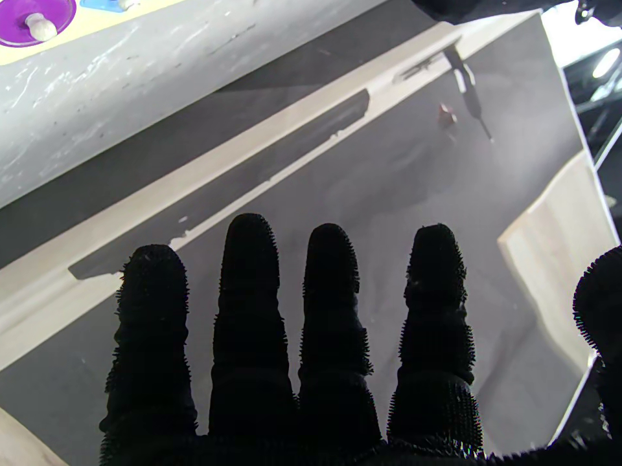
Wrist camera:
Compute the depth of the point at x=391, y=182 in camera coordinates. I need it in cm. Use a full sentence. Seen from the camera, the point at x=391, y=182 lies at a depth of 72.7 centimeters.
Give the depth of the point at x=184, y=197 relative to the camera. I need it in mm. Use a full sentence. The point at x=184, y=197 sits 549 millimeters from the camera.
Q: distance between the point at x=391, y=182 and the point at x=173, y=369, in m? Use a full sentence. The distance of the point at x=391, y=182 from the point at x=173, y=369 is about 0.682 meters.
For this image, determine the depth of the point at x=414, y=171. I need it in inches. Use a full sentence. The point at x=414, y=171 lies at roughly 29.7 inches from the camera.
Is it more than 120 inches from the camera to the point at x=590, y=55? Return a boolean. True
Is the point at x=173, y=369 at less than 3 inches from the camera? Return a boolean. False
